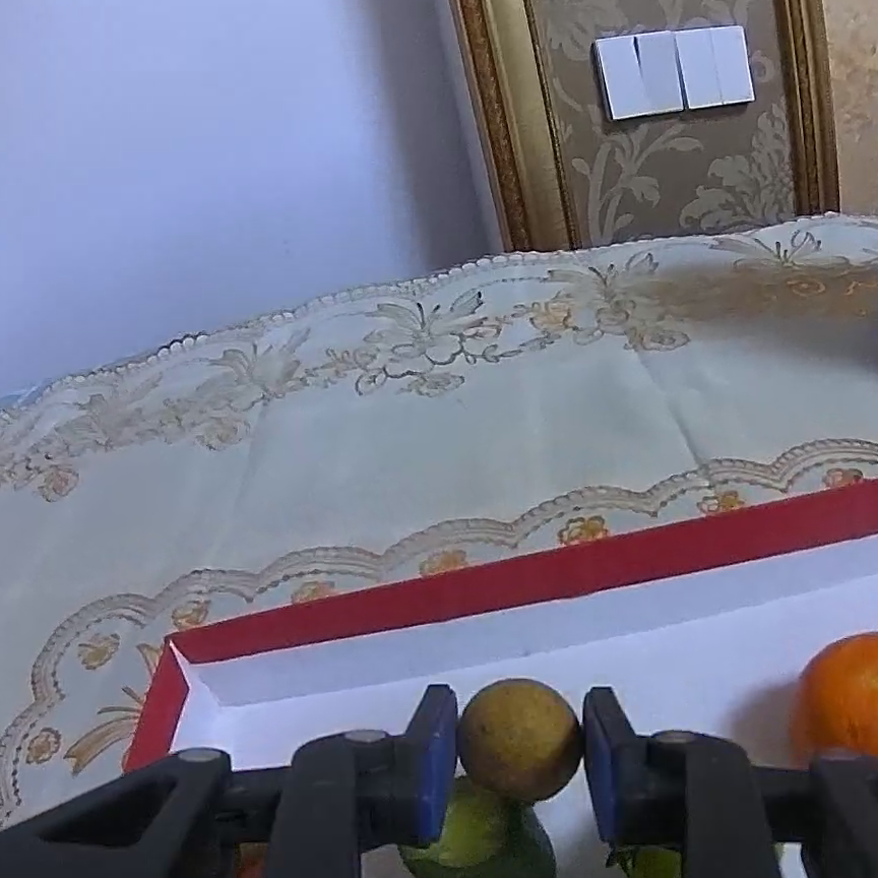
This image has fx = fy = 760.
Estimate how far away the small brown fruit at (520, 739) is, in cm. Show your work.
Physical span ≈ 2.4 cm
Edges: (520, 678), (520, 801)
Apparent span = 801 − 678 = 123 px
Depth = focal length × physical span ÷ apparent span = 760 × 2.4 ÷ 123 = 14.8 cm
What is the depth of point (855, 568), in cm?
22.3
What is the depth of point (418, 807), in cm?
9.8
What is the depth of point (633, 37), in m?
0.65
